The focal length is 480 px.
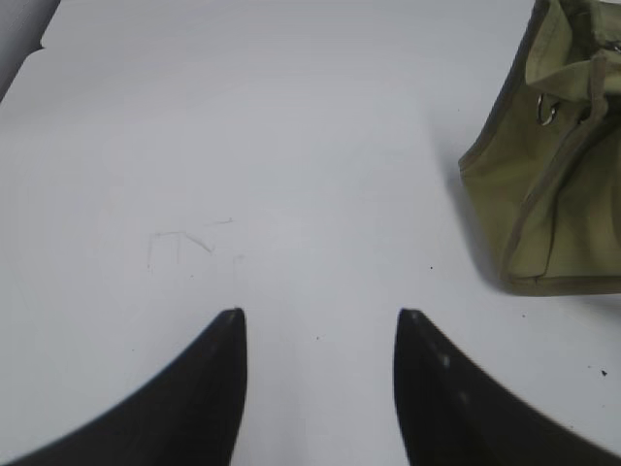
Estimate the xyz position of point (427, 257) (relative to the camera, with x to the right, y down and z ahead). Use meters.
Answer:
(0.106, 0.037, 0.434)

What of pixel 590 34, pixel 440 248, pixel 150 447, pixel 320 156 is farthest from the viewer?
pixel 320 156

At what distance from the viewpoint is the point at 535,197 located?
33.5 cm

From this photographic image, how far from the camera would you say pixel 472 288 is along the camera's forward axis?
413mm

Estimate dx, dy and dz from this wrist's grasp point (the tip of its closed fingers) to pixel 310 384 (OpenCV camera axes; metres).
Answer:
(-0.002, 0.089, 0.235)

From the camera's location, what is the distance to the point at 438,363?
0.091 meters

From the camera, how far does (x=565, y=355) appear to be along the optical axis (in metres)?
0.376

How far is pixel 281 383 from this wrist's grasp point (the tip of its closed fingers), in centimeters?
25.2

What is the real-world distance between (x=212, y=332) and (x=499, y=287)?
0.363m

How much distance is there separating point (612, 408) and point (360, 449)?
188mm

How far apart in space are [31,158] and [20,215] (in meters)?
0.081

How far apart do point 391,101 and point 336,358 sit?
345 mm

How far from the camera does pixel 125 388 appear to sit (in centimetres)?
35.0

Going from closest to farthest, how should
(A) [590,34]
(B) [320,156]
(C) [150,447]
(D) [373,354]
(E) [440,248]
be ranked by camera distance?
(C) [150,447], (A) [590,34], (D) [373,354], (E) [440,248], (B) [320,156]

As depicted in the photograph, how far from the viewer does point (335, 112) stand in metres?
0.574

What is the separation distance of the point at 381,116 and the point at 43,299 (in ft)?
1.305

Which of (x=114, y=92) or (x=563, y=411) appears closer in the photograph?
(x=563, y=411)

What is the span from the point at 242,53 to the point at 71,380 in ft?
1.520

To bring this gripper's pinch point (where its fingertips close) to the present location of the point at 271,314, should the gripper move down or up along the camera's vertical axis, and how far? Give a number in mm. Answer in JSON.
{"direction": "down", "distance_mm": 44}

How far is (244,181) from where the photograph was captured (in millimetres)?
493

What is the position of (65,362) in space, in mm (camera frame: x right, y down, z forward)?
(-184, 109, 362)

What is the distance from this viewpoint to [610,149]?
318mm

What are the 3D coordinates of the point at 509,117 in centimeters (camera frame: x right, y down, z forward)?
(15.6, -7.7, 37.6)

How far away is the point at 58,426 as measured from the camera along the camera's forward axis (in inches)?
13.06

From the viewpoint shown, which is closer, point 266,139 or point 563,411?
point 563,411

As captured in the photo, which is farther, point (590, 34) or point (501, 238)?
point (501, 238)

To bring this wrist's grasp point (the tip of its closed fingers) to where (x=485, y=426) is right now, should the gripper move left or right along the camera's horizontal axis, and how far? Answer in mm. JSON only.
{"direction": "right", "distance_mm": 23}
